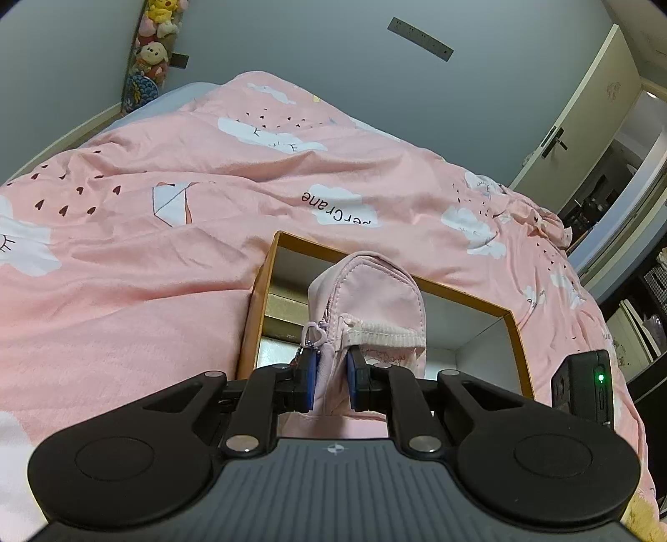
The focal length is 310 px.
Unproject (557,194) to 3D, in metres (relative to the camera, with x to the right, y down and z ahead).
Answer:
(1.733, -0.652, 1.907)

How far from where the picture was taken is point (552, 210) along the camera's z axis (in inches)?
80.82

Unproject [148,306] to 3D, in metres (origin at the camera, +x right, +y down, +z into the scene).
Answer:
(-0.152, 0.023, 0.221)

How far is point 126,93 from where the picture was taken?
4.433 feet

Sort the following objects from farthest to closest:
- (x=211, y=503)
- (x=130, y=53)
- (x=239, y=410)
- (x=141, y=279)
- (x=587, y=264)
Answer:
(x=587, y=264)
(x=130, y=53)
(x=141, y=279)
(x=239, y=410)
(x=211, y=503)

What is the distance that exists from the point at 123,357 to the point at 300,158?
436 millimetres

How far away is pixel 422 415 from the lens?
0.238 ft

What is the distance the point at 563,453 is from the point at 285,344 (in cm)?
27.0

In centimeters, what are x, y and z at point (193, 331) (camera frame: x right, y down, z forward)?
(-11.4, 4.2, 23.0)

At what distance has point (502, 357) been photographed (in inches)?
13.40

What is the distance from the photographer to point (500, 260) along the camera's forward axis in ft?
2.326

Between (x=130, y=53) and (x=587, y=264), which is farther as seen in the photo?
(x=587, y=264)

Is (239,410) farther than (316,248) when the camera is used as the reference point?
No

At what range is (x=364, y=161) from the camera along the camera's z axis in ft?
1.879

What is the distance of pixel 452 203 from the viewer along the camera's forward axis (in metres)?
0.691

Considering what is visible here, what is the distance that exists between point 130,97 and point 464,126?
7.026 ft

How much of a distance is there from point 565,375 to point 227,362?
0.849 ft

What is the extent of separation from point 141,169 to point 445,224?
583 millimetres

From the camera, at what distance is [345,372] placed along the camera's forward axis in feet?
0.474

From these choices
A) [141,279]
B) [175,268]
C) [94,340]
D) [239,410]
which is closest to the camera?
[239,410]

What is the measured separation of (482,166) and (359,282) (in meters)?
2.167

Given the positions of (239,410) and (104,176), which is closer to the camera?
(239,410)

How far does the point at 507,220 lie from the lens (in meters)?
0.915
